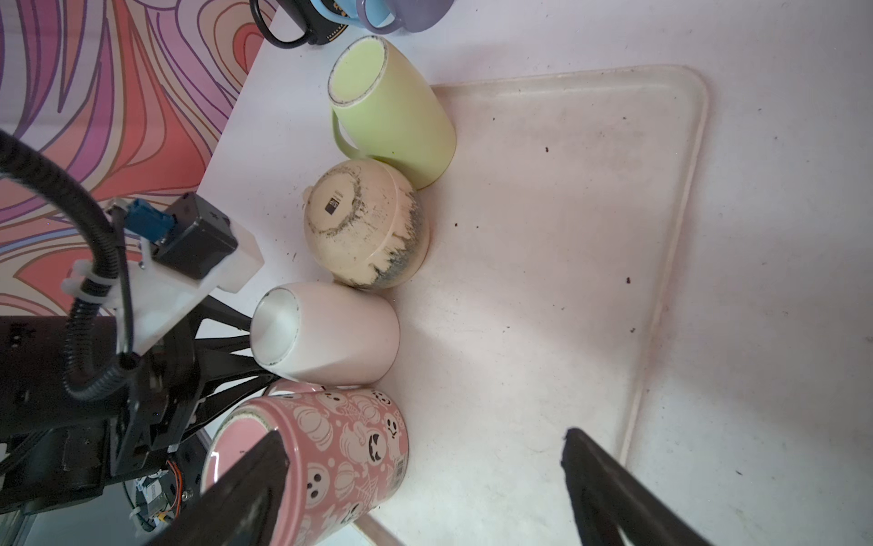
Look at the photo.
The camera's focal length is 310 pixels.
To get the tray at pixel column 529, row 304 over to the speckled beige mug at pixel column 365, row 222, would it have to go right or left in the image? Answer in JSON.
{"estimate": "left"}
Is the ghost-patterned pink mug at pixel column 341, row 429 down or up from the speckled beige mug at pixel column 365, row 222, going by the image? Answer in JSON.
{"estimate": "down"}
Looking at this image, is the handle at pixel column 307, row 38 placed to the right or the left of the tray at pixel column 529, row 304? Answer in JSON.
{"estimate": "left"}
